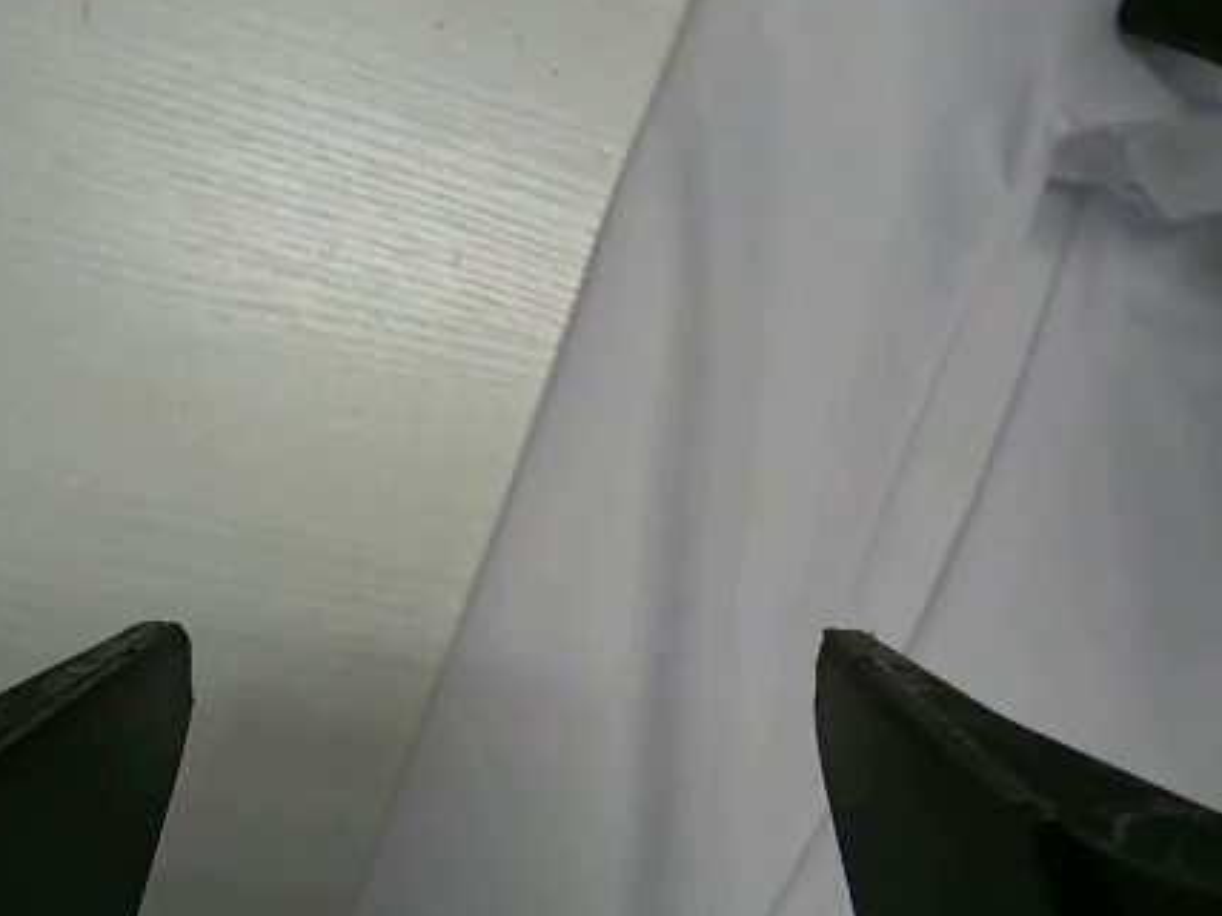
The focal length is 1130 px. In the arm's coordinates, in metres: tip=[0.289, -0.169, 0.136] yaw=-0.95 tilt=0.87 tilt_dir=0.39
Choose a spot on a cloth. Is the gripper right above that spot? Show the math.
Cloth: at (988, 488)
Where the gripper would land: (382, 572)
Gap right in the picture: about 0.161 m
Gap up in the picture: about 0.021 m
Picture right, in the arm's axes = (cos(yaw), sin(yaw)) = (cos(-0.95), sin(-0.95)) = (0.582, -0.813)
Picture up, in the arm's axes = (-sin(yaw), cos(yaw)) = (0.813, 0.582)
Move = gap right * picture right + gap up * picture up = 0.161 * (0.582, -0.813) + 0.021 * (0.813, 0.582) = (0.111, -0.119) m
Target = tip + move = (0.289, -0.169) + (0.111, -0.119) = (0.400, -0.288) m
Distance to move = sqrt(0.111^2 + (-0.119)^2) = 0.163 m
Lined up (within 0.02 m)? 0.163 >= 0.02, so no
